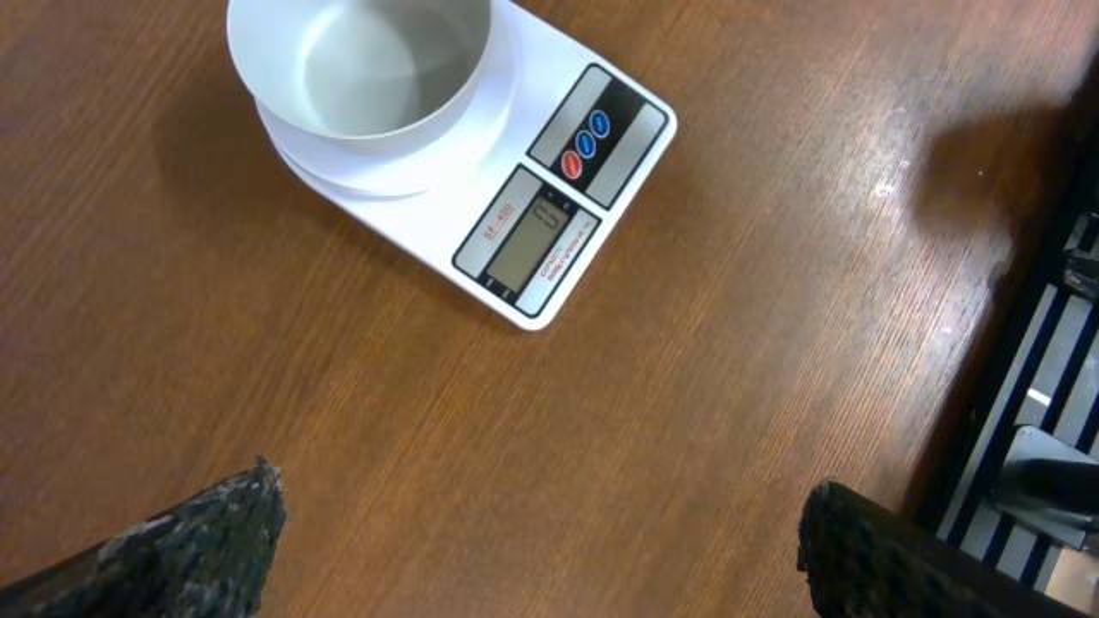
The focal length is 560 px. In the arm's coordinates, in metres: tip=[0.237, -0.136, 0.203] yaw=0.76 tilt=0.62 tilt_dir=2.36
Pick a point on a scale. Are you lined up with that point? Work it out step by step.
Scale: at (502, 203)
Spot straight below the gripper: (555, 436)
Offset right in the image ≈ -0.030 m
Offset up in the image ≈ 0.125 m
Image right, in the arm's axes = (cos(yaw), sin(yaw)) = (cos(0.76), sin(0.76)) = (0.725, 0.689)
Image up, in the arm's axes = (-sin(yaw), cos(yaw)) = (-0.689, 0.725)
Move = offset right · image right + offset up · image up = -0.030 · (0.725, 0.689) + 0.125 · (-0.689, 0.725) = (-0.108, 0.070) m
Goal = tip + move = (0.237, -0.136) + (-0.108, 0.070) = (0.129, -0.066) m
Length of the move = √((-0.108)² + 0.070²) = 0.129 m
Lined up (within 0.02 m)? 0.129 ≥ 0.02, so no
